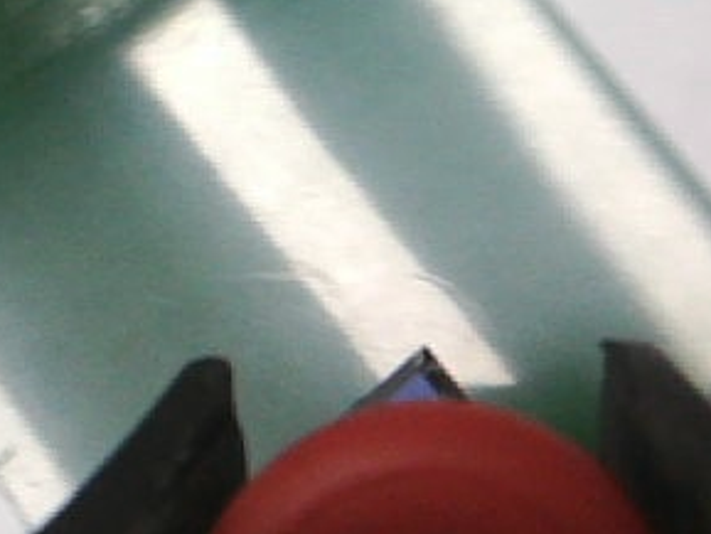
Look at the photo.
Query: distance camera the spot at (259, 338)
Measure in millimetres.
Result: 250 mm
Query: Is the distance from the camera to the spot at (520, 424) smaller than the distance from the camera to the spot at (532, 271)? (yes/no)
Result: yes
Query: Depth of the spot at (508, 188) from the viewer? Measure in millimetres.
Result: 248 mm
Query: the depth at the spot at (70, 291)? Measure in millimetres.
Result: 254 mm
Query: Estimate the camera's range to the spot at (567, 139). Measure in millimetres.
Result: 248 mm
Query: The spot at (439, 217) closer than 600 mm to the lens? (yes/no)
Result: yes
